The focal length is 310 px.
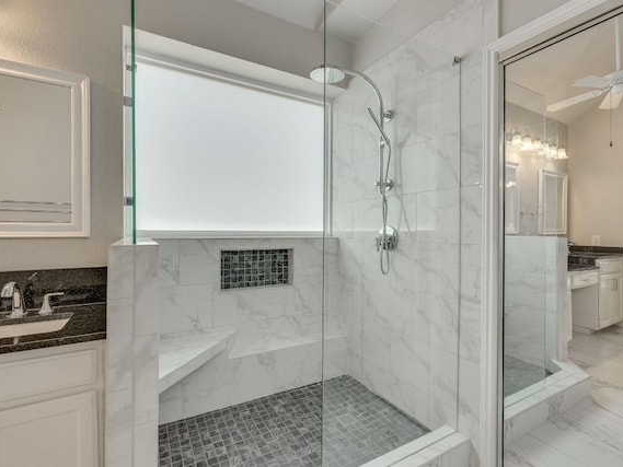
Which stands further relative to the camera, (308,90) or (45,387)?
(308,90)

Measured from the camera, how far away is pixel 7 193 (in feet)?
5.04

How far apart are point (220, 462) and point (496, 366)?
5.01 ft

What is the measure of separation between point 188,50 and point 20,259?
5.44 ft

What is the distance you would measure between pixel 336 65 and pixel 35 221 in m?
1.84

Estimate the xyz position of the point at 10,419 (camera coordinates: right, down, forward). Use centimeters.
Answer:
(-111, 68, 113)

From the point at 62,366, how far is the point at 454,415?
1917 millimetres

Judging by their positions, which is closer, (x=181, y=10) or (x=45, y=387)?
(x=45, y=387)

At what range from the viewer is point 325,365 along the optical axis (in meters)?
1.79

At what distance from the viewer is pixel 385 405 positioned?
1868mm

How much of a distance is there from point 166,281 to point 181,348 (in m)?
0.49

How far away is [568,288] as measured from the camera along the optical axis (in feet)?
4.84

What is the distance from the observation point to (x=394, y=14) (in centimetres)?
222

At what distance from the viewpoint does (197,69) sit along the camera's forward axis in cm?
240

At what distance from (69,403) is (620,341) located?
7.58 feet

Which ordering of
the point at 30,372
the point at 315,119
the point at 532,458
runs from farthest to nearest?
the point at 315,119 → the point at 532,458 → the point at 30,372

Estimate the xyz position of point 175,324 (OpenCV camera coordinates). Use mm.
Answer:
(-989, 661, 2240)

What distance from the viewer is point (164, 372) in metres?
1.70

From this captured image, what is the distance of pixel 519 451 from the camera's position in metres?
1.52

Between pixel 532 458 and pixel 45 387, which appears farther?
pixel 532 458

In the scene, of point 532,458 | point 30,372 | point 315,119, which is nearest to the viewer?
point 30,372

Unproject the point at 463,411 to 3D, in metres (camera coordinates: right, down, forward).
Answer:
(0.83, 0.97, 1.68)

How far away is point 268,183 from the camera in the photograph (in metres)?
2.76
